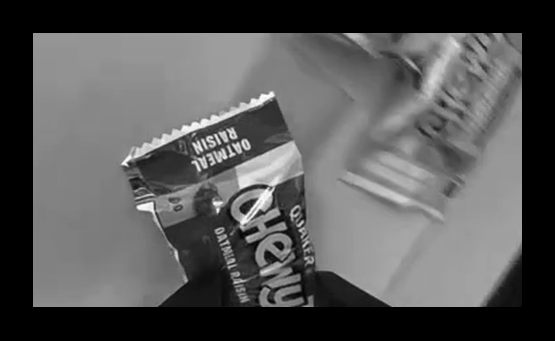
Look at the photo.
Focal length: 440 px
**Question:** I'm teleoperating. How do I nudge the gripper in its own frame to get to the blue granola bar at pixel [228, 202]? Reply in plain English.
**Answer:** Relative to the jaws and in their own frame, the blue granola bar at pixel [228, 202] is 0.4 inches to the left, 1.0 inches up and 0.2 inches back.

